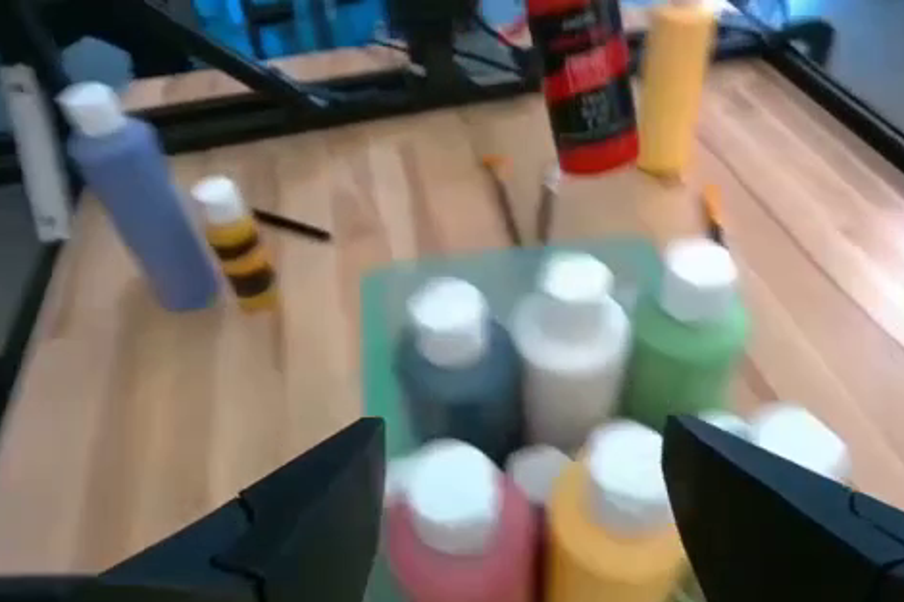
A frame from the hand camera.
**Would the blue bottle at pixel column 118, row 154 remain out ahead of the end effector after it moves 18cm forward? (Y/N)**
Y

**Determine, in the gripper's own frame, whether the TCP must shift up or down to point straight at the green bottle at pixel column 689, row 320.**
down

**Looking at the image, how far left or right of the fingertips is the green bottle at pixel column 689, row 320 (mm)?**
right: 72mm

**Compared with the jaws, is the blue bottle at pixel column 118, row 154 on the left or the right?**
left

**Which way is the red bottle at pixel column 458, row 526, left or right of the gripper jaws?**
left

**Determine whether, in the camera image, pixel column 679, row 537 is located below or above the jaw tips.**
below

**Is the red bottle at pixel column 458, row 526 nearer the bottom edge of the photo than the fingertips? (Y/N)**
Y

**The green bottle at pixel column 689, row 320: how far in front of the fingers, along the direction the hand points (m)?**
0.140m

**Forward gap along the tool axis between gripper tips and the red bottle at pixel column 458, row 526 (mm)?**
52mm

